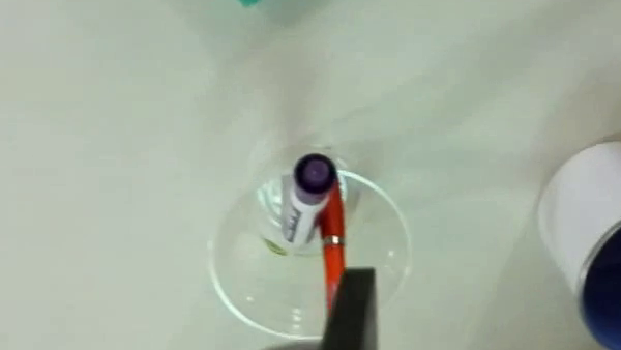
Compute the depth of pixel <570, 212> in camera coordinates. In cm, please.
39.0 cm.
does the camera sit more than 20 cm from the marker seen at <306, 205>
Yes.
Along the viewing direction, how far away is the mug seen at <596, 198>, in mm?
377 mm.
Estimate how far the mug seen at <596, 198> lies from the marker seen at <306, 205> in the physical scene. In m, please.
0.153 m.
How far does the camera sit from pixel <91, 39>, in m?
0.393 m.
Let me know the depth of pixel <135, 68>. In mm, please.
399 mm.
